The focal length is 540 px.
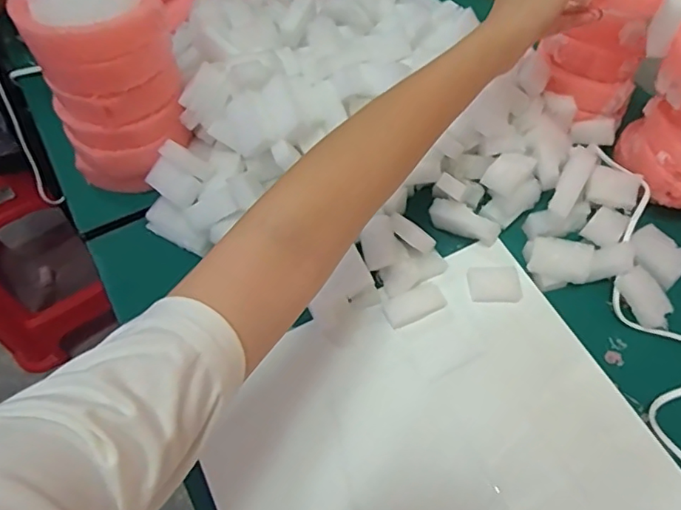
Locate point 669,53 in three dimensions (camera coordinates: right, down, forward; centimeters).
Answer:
(25.8, -15.8, 40.0)

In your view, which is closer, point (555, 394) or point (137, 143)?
point (555, 394)

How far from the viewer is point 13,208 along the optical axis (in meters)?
0.98

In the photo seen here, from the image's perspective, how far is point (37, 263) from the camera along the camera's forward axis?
4.663 feet

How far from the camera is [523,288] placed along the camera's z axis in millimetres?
442

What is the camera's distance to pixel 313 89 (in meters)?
0.47

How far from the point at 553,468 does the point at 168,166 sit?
1.311 ft

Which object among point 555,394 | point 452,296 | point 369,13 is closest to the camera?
point 555,394

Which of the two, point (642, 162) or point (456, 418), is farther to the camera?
point (642, 162)

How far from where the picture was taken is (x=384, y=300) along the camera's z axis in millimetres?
441

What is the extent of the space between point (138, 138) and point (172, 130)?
3.1 cm

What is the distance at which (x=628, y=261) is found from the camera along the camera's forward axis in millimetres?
433

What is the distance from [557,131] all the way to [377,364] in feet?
0.95

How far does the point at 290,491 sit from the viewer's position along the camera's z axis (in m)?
0.38

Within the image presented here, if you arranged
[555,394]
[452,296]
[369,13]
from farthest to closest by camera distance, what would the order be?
[369,13]
[452,296]
[555,394]

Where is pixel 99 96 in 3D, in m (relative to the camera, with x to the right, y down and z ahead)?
(-0.186, -0.124, 0.445)

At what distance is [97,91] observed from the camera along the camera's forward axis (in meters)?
0.44

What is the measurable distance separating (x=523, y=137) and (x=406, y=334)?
22.7cm

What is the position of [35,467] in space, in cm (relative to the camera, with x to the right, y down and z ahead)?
(-10.2, 7.2, 19.2)

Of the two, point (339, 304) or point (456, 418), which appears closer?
point (456, 418)

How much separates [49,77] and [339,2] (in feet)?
0.88

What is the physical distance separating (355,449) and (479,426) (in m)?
0.09

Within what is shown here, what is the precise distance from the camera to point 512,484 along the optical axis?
36.8 cm
